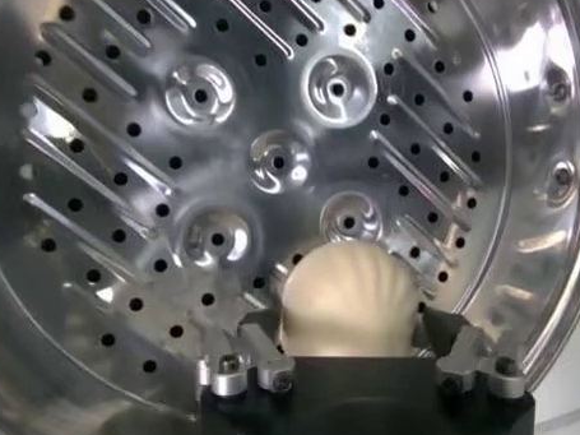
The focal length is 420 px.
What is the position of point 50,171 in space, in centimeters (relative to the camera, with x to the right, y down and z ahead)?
(-11.3, -2.2, 21.3)

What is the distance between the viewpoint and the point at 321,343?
0.743 feet

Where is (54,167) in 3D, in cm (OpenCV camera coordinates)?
(-11.2, -2.4, 21.3)

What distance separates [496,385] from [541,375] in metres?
0.069

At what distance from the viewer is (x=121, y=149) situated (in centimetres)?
21.8

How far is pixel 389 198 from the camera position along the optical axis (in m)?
0.241

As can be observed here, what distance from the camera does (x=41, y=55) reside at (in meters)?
0.207

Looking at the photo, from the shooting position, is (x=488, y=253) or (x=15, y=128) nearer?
(x=15, y=128)

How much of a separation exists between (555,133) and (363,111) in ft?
0.336

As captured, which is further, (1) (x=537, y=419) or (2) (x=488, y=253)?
(1) (x=537, y=419)

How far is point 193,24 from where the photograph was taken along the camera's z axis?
0.217m

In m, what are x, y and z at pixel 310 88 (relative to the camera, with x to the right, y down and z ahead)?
(0.011, -0.069, 0.228)

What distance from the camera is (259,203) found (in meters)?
0.229

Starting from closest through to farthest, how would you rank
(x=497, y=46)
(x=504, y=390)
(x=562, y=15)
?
(x=504, y=390) < (x=562, y=15) < (x=497, y=46)

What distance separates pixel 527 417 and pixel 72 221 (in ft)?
0.696

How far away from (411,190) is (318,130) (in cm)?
6.5

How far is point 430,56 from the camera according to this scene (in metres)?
0.238

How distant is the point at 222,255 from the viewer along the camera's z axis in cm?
22.9

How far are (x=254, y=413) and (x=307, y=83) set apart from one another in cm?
16.5

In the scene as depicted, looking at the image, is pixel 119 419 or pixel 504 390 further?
pixel 119 419

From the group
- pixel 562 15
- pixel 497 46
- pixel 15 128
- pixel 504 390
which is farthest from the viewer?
pixel 497 46

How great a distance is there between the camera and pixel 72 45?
20.9cm
